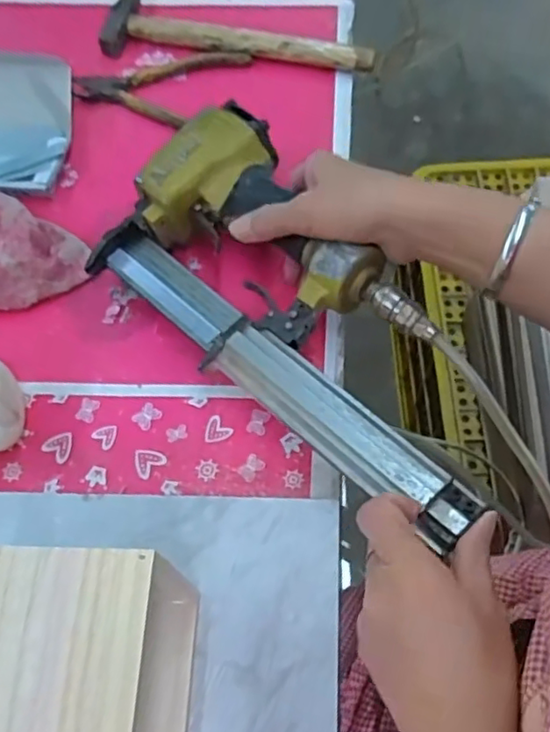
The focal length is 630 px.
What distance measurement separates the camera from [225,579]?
38.8 centimetres

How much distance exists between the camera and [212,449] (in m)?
0.444

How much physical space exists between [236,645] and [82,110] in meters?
0.488

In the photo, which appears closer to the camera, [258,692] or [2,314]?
[258,692]

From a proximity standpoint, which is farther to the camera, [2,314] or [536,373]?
[536,373]

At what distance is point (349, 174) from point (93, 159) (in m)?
0.262

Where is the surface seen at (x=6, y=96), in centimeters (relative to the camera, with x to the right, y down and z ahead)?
(-22.7, -22.3, 59.9)

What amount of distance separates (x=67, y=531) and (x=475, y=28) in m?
1.631

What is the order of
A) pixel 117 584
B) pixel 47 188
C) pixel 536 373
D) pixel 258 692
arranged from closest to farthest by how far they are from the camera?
pixel 117 584, pixel 258 692, pixel 47 188, pixel 536 373

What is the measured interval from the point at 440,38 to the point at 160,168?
1.349 meters

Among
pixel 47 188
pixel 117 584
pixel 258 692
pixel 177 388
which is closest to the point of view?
pixel 117 584

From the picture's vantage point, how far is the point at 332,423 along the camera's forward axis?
38.4 cm

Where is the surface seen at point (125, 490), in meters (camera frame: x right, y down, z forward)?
(-0.102, 0.089, 0.434)

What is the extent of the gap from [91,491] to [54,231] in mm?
225

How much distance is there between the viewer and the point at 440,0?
64.49 inches

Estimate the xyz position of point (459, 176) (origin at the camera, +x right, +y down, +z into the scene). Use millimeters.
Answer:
(301, -296, 1054)

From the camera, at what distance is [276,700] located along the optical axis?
1.169 ft

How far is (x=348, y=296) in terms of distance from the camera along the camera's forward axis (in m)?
0.442

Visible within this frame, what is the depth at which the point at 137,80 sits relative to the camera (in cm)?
62.0

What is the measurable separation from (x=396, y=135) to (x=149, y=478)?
4.116 ft

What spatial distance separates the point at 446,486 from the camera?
1.146 feet

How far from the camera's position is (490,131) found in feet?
4.825
